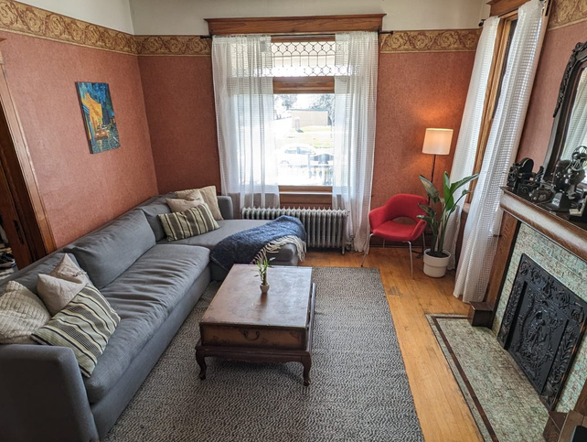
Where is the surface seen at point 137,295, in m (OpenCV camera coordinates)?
(-1.13, 0.55, 2.59)

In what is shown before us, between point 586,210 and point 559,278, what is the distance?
0.54 meters

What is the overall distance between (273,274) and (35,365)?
1.61m

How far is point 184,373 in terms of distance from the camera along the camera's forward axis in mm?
2358

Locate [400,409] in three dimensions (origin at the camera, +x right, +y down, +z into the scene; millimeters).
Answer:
(641, 1137, 2048)

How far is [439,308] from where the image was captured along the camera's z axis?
3.12 m

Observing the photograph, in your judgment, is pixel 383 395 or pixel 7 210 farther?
pixel 7 210

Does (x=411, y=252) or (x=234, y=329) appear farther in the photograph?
(x=411, y=252)

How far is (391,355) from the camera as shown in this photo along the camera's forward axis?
251cm

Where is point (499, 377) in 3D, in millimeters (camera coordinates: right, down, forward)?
(1379, 1053, 2296)

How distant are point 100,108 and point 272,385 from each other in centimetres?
298

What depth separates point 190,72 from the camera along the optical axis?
13.7 feet

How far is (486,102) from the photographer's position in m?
3.46

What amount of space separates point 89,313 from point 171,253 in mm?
1320

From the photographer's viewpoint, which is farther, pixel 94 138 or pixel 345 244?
pixel 345 244

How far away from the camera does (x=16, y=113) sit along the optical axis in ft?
8.54

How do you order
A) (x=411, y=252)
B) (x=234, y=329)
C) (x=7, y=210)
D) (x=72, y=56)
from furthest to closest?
(x=411, y=252), (x=72, y=56), (x=7, y=210), (x=234, y=329)

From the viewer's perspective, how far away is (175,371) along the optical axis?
7.80 ft

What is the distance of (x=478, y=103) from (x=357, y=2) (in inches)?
61.6

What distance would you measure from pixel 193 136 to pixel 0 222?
2.90 m

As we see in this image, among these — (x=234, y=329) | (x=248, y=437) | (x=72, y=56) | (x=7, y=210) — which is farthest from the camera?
(x=72, y=56)

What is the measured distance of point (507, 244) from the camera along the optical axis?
266cm

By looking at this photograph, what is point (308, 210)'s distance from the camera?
4260 mm
